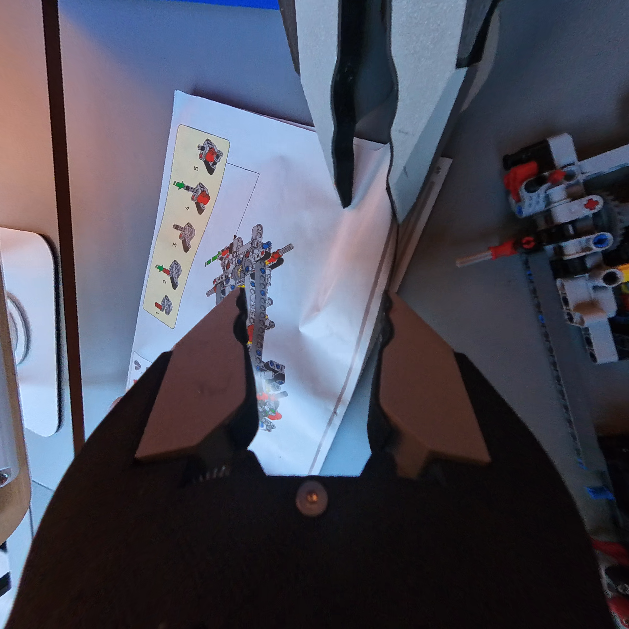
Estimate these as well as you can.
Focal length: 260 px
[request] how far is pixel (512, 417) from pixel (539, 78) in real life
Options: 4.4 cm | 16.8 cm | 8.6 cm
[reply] 16.8 cm
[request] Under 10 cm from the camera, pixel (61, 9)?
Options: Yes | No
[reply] No
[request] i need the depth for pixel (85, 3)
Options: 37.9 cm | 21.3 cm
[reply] 21.3 cm
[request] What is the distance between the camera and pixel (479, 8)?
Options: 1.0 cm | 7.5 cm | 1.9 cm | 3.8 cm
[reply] 7.5 cm
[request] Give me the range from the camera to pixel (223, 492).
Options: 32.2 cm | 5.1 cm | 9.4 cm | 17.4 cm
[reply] 5.1 cm
